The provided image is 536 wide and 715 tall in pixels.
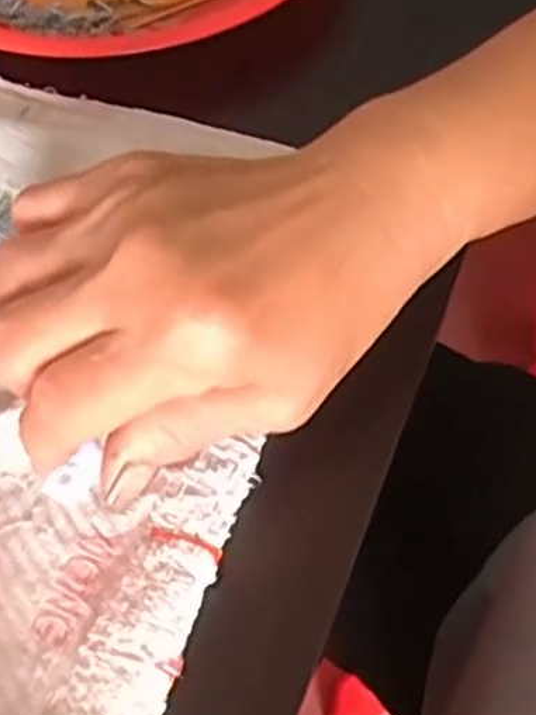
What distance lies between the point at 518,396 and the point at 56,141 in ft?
1.14

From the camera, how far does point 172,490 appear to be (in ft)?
0.90

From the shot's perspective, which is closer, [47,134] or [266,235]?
[266,235]

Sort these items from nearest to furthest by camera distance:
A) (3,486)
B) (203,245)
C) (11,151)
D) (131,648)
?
(203,245) < (131,648) < (3,486) < (11,151)

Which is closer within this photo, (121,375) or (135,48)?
(121,375)

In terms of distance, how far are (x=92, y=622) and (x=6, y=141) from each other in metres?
0.20

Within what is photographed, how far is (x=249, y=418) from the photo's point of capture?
0.25m

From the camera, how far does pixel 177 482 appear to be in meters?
0.28

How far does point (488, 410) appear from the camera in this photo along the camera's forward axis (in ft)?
1.88

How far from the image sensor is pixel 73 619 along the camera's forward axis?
261 mm

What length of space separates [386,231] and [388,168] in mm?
19

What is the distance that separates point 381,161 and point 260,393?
3.01 inches

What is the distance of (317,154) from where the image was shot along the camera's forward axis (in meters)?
0.26

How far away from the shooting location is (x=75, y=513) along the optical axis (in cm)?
27.9

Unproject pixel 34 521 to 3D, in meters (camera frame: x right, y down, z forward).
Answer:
(-0.073, 0.051, 0.278)

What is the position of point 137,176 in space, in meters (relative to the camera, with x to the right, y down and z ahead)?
(-0.036, -0.050, 0.242)

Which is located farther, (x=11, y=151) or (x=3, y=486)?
(x=11, y=151)

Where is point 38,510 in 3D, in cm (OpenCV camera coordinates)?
(-7.2, 4.8, 28.0)

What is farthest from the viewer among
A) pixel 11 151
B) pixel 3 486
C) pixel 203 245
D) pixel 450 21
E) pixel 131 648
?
pixel 450 21

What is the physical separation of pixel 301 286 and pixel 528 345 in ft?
2.24

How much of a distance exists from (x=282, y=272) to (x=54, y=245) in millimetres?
66

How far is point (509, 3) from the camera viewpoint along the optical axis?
1.558 feet

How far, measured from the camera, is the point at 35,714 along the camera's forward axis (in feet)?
0.81
